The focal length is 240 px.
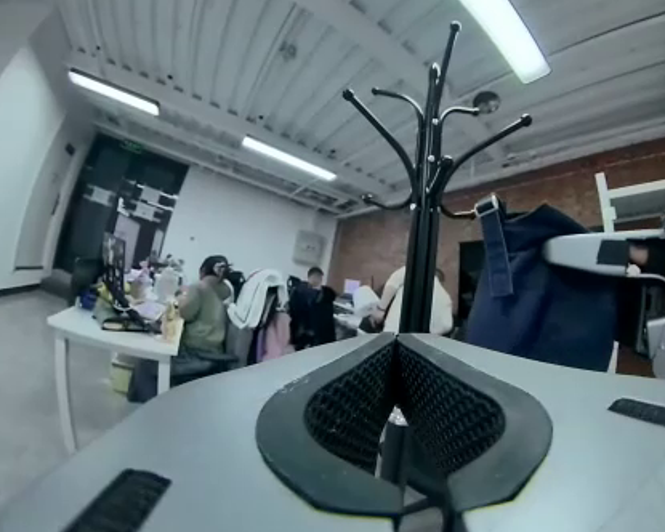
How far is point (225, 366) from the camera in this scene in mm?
1532

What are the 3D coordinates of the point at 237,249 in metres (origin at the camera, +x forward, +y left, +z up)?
(4.405, 1.708, 0.266)

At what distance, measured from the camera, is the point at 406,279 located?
0.409 m

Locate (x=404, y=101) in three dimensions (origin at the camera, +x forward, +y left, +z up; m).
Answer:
(1.865, -0.629, 1.543)

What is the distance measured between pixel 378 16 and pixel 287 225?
390.5 centimetres

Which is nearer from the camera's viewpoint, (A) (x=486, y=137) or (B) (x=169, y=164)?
(A) (x=486, y=137)

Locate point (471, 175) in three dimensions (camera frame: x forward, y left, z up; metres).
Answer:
(2.306, -1.570, 1.005)

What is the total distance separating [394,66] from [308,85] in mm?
1005

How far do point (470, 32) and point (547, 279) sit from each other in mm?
1898

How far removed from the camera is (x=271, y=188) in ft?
13.904

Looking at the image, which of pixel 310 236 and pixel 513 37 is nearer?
pixel 513 37

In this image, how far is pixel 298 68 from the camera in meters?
1.748

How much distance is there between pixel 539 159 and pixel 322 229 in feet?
13.118

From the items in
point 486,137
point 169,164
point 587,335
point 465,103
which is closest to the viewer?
point 587,335

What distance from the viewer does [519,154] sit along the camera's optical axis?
1.809 meters

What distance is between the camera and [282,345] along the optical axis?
1.748 meters

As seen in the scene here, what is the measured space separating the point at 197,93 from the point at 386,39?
233.5cm

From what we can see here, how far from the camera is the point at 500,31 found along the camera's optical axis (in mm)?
662

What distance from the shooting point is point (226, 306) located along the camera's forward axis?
6.388 feet

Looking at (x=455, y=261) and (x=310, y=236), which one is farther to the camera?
(x=310, y=236)

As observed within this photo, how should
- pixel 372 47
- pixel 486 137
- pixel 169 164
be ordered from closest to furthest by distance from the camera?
pixel 372 47 → pixel 486 137 → pixel 169 164

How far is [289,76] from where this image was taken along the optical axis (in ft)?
6.133

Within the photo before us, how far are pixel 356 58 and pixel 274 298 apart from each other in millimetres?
1941
